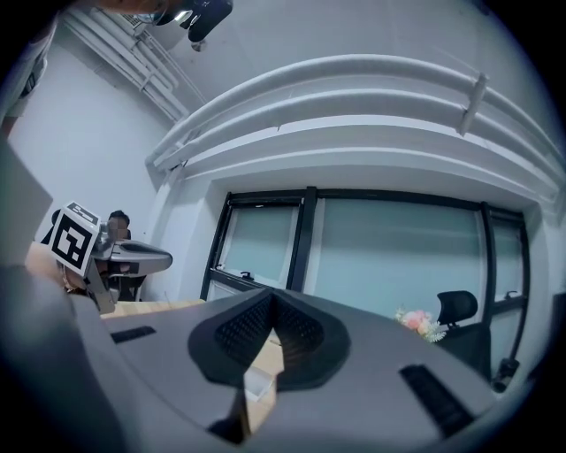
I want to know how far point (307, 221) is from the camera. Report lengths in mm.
995
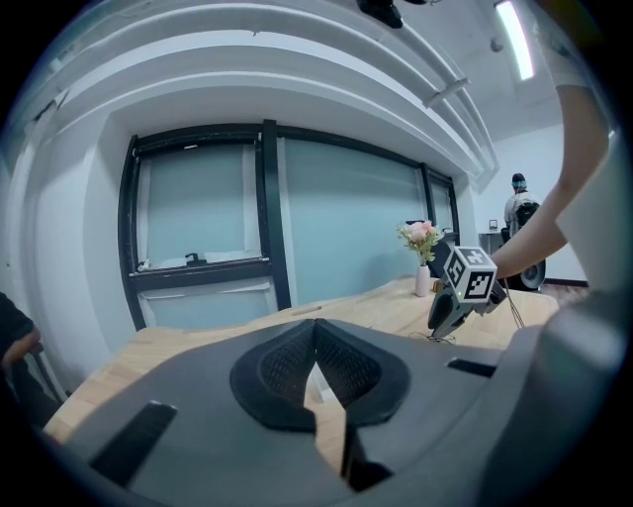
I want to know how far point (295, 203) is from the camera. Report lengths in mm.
919
